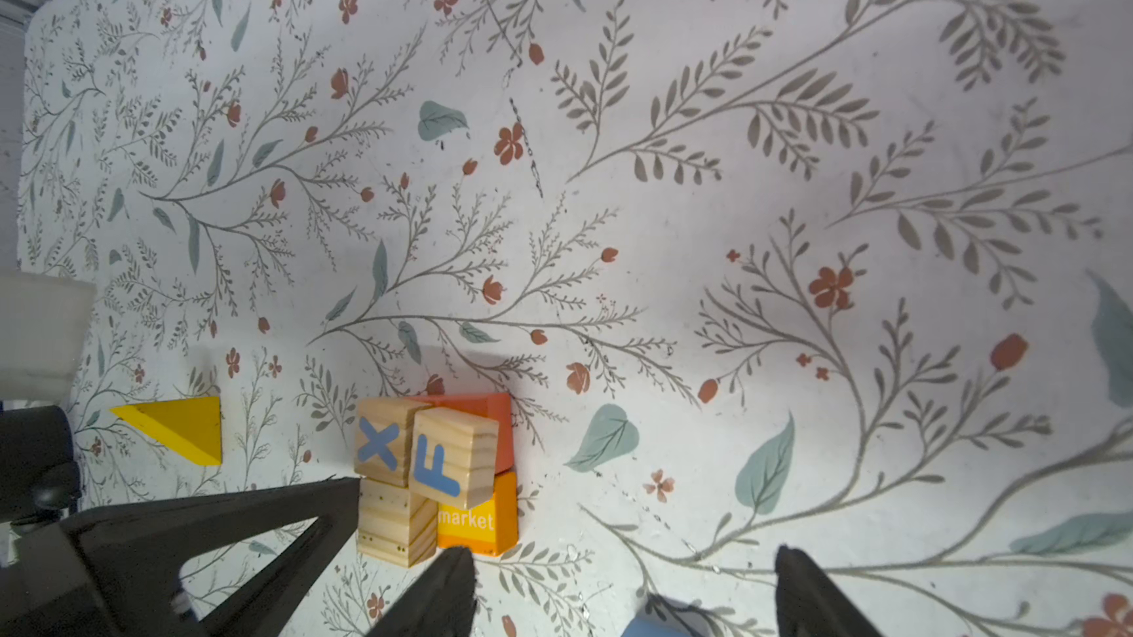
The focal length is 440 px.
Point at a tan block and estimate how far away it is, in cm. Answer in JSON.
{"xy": [382, 447], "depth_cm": 17.8}
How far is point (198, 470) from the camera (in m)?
0.292
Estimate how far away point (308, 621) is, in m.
0.242
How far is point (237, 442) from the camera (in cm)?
27.4
